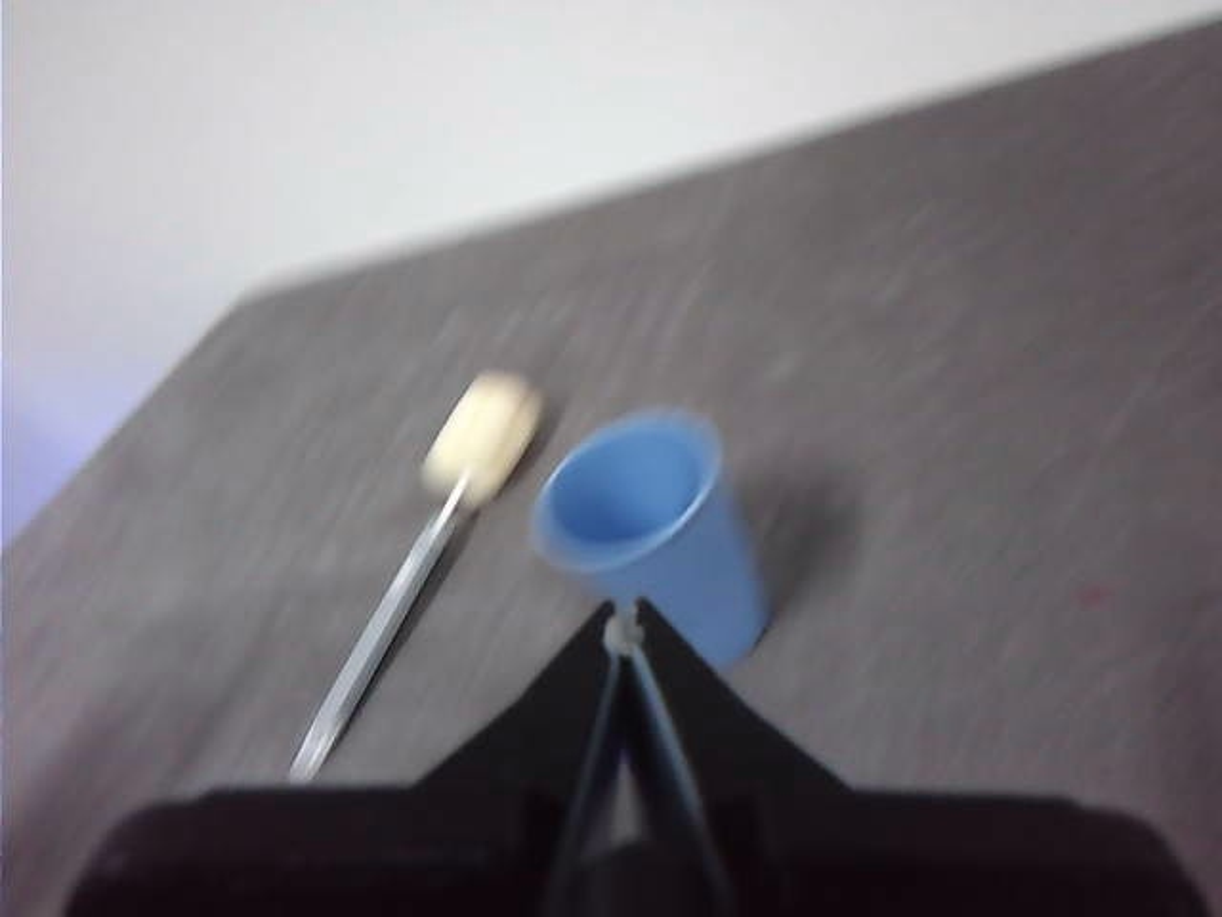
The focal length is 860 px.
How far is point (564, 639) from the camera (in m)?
0.458
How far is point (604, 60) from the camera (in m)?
0.747
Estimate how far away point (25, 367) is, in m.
1.240
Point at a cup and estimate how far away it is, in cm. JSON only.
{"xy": [638, 516], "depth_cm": 41.5}
